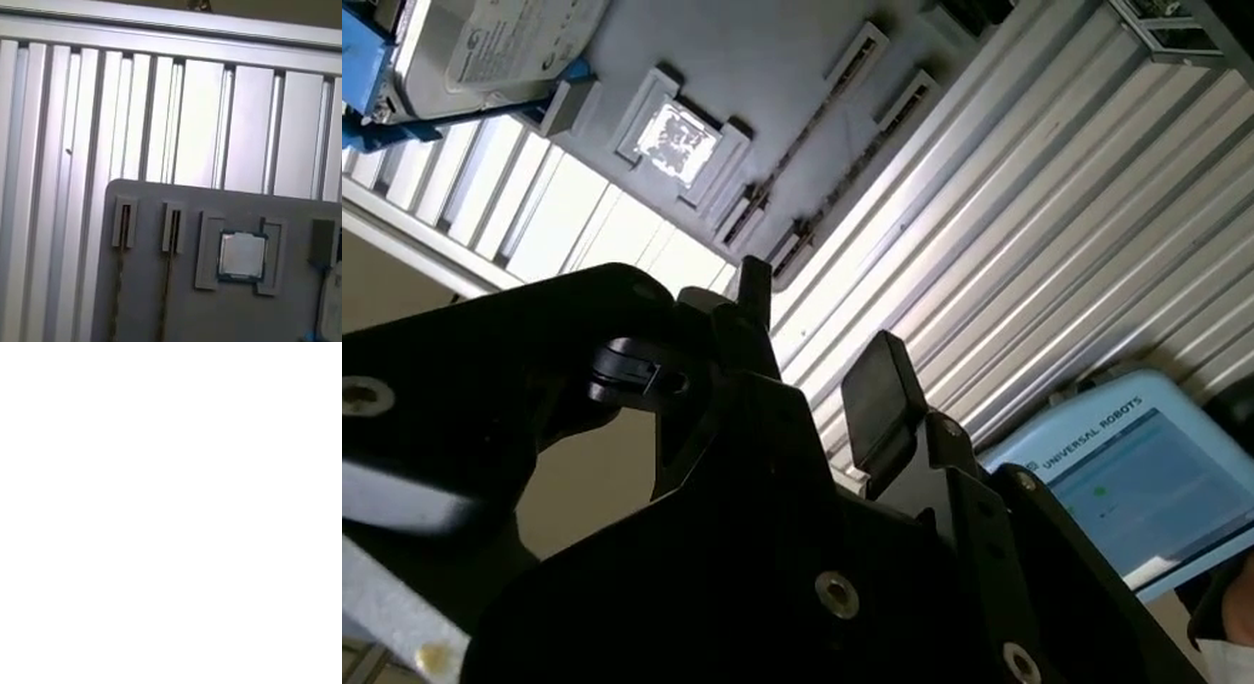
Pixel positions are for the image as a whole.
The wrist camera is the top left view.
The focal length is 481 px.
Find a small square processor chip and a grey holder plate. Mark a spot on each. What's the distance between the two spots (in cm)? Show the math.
Small square processor chip: at (243, 254), depth ≈ 35.4 cm
Grey holder plate: at (235, 335), depth ≈ 36.8 cm
Offset across the image ≈ 6.3 cm
Depth offset = 36.8 - 35.4 = 1.4 cm
Straight-line distance = √(offset across the image² + depth offset²) = √(6.3² + 1.4²) = 6.5 cm
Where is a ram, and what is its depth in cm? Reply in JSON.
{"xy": [161, 305], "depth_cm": 36.5}
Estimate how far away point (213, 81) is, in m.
0.368
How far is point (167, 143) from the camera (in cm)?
36.8
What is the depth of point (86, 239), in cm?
36.8
